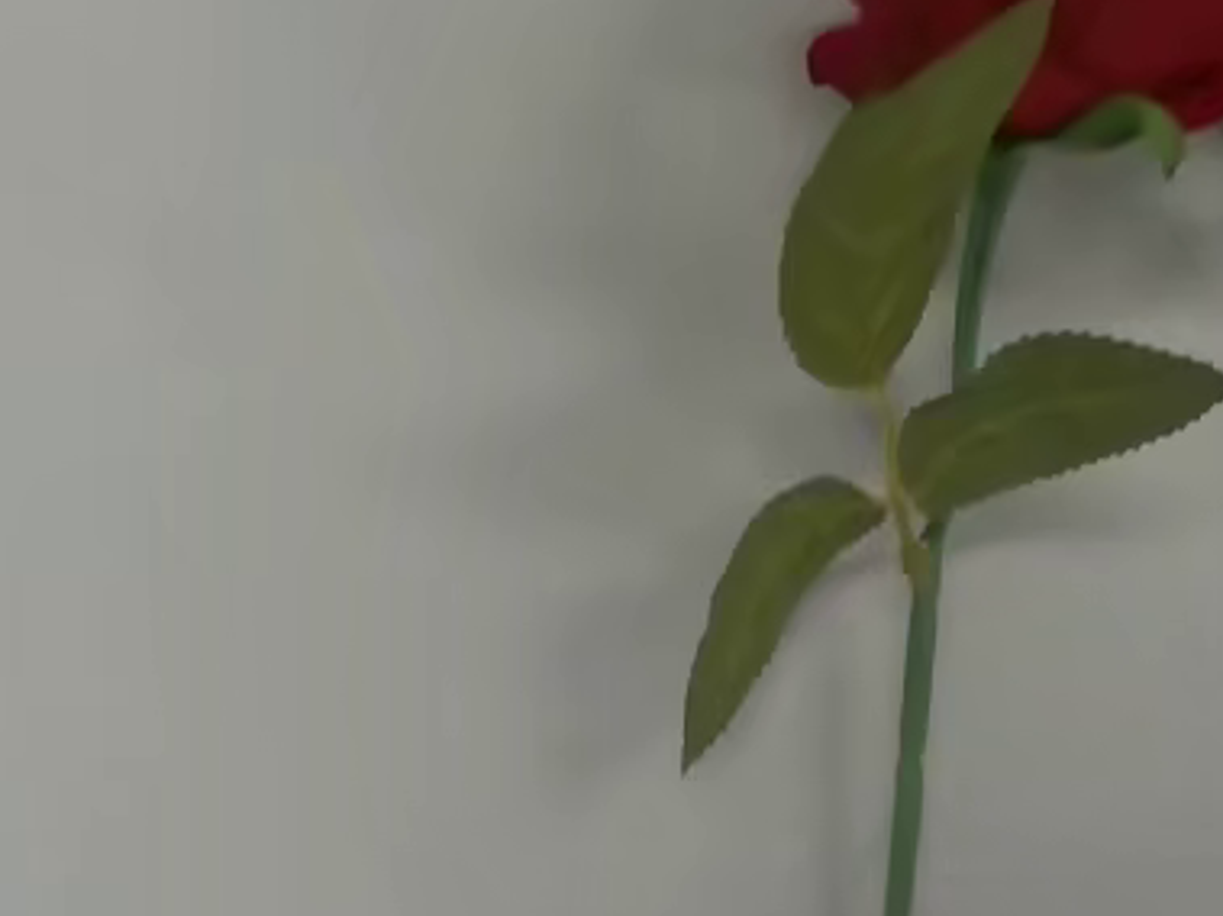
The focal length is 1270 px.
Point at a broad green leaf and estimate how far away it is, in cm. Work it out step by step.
Position in the image: (795, 537)
Endpoints: (687, 692), (846, 481)
Size in the image = sqrt((846 - 687)^2 + (692 - 481)^2) = 264 px
Real size ≈ 5.2 cm
Distance = focal length * real size / size in the image = 1270 * 5.2 / 264 = 25.0 cm
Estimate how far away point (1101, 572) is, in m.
0.270
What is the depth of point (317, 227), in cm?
23.5
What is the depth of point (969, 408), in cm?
22.9
